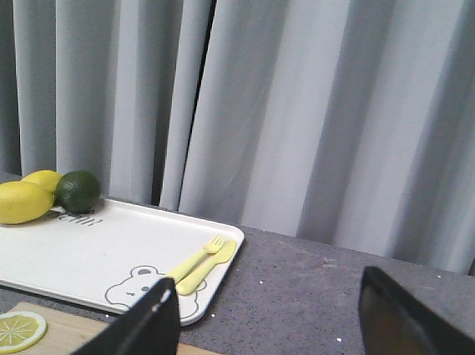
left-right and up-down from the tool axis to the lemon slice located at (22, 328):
240 millimeters left and 197 millimeters down
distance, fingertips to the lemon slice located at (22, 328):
386 millimeters
